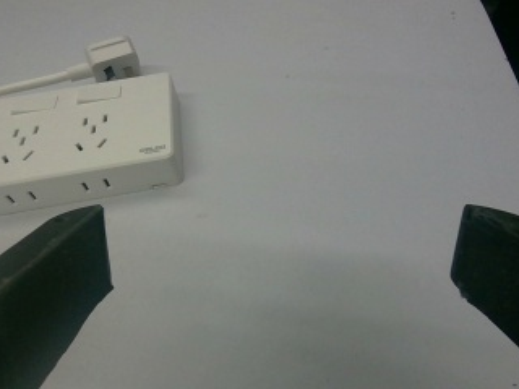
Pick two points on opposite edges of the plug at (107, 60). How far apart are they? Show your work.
Actual size ≈ 3.5 cm
Endpoints: (89, 65), (136, 54)
Size in the image = sqrt((136 - 89)^2 + (65 - 54)^2) = 48 px
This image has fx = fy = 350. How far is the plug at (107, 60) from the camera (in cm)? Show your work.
Distance from the camera = focal length * actual size / size in the image = 350 * 3.5 / 48 = 25.5 cm
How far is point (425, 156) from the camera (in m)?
0.22
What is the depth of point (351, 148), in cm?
23.1
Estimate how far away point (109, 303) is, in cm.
17.5
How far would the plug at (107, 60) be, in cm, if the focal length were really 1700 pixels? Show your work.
Distance from the camera = focal length * actual size / size in the image = 1700 * 3.5 / 48 = 124.0 cm
